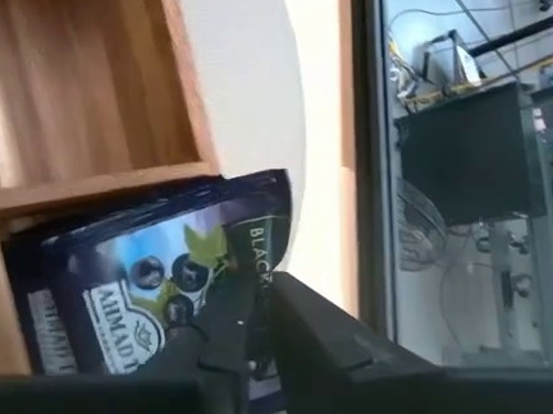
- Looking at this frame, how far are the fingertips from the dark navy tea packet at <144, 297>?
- 3.2 cm.
